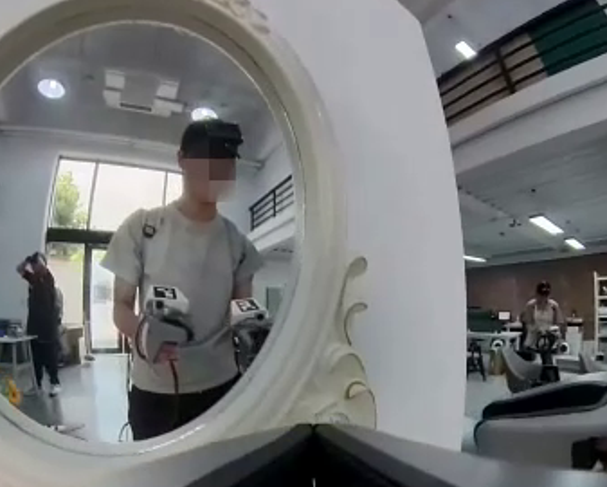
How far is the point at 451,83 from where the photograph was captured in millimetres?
3215

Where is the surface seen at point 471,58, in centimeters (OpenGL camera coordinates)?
(207.0, 244.8, -290.2)

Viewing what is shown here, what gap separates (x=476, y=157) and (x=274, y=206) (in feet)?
10.388

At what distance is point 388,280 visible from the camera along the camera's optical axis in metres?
0.415

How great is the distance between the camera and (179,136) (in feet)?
1.065

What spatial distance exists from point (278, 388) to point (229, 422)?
0.065 m

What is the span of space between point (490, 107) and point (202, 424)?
11.218 feet

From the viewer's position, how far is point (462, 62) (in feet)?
9.979

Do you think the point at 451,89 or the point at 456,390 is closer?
the point at 456,390

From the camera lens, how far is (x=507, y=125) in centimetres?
232.7

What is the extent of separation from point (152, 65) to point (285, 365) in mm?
420

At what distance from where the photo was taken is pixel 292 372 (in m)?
0.282

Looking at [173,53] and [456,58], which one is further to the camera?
[456,58]

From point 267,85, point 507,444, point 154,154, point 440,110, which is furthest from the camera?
point 440,110

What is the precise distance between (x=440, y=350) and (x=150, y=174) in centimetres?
55.8

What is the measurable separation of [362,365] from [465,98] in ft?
12.636

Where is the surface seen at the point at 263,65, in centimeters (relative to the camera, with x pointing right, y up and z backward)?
(-5.8, 26.1, -37.4)

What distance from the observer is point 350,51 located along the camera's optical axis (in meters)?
0.488

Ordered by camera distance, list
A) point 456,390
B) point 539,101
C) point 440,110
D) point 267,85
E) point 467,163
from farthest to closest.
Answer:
point 467,163
point 539,101
point 440,110
point 456,390
point 267,85

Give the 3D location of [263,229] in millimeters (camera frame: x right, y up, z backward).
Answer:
(-51, 18, -349)

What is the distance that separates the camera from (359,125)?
0.450 metres

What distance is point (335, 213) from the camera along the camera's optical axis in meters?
0.360

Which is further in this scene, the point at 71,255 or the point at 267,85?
the point at 267,85
